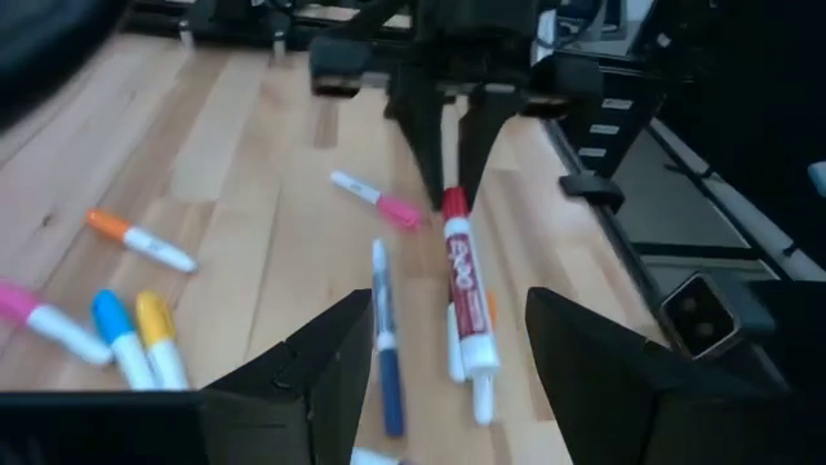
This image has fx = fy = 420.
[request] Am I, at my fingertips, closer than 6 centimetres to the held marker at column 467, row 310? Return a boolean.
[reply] False
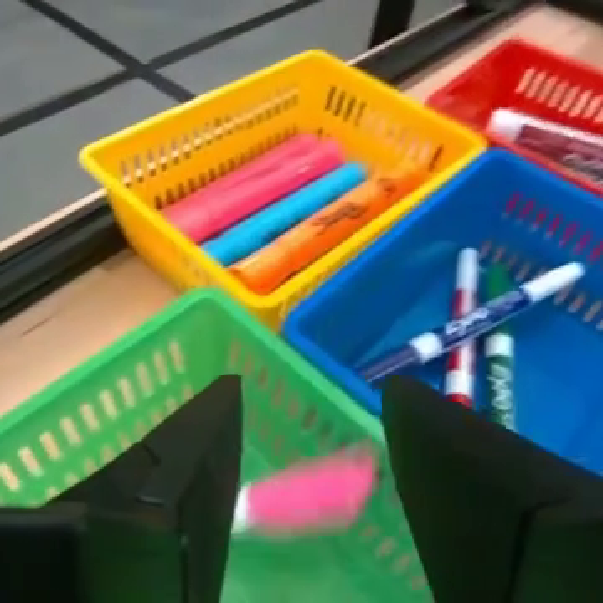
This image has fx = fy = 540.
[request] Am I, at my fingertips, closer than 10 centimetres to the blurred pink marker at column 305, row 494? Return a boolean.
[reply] True
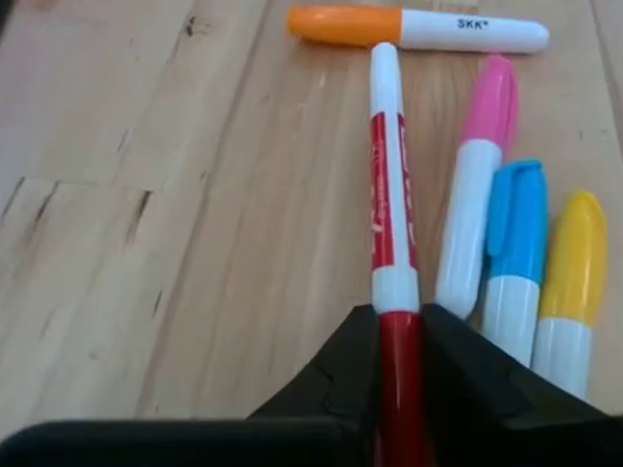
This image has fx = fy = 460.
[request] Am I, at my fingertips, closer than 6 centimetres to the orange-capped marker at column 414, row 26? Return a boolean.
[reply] False
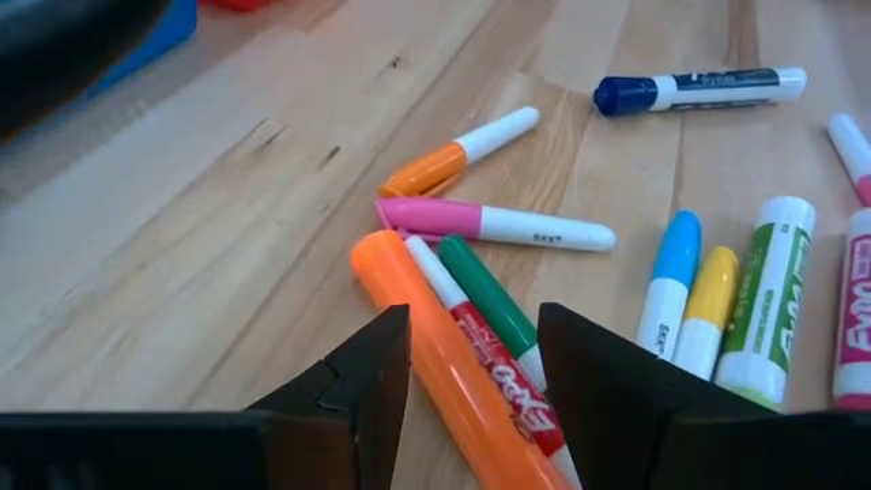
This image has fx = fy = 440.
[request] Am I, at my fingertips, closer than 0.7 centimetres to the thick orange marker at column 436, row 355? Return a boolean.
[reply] False
